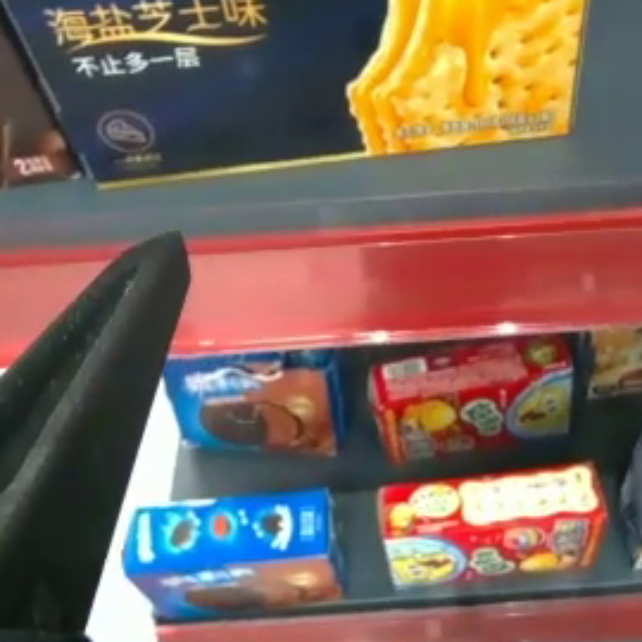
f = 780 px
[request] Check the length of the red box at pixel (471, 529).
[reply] 14.8cm.
